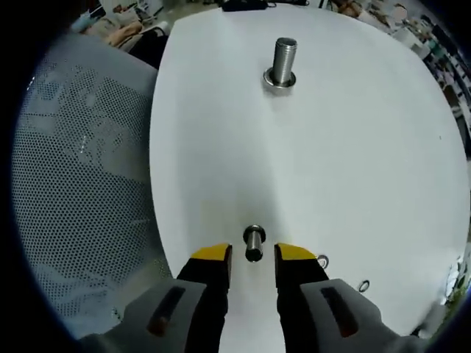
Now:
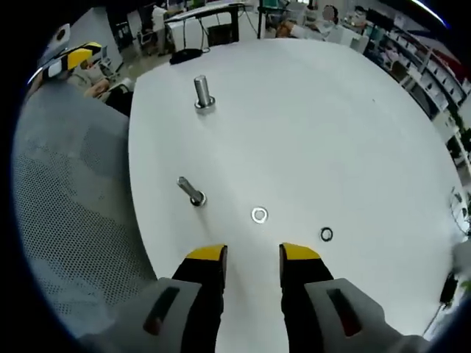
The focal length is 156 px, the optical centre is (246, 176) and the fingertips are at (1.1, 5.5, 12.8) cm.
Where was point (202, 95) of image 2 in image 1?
[281, 67]
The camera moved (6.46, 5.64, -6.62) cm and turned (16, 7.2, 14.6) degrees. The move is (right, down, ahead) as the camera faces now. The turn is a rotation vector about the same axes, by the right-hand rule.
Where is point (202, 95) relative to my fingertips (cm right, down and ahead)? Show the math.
Same point in image 1: (281, 67)
Lens distortion: too large to triangulate
Estimated depth ≈ 22.0 cm
Right of the camera ≈ -7.0 cm
Down from the camera ≈ -13.0 cm
Offset = (right, down, depth) - fingertips = (-7.0, -13.0, 22.0) - (1.1, 5.5, 12.8) = (-8.1, -18.5, 9.2) cm
Between the fingers? no
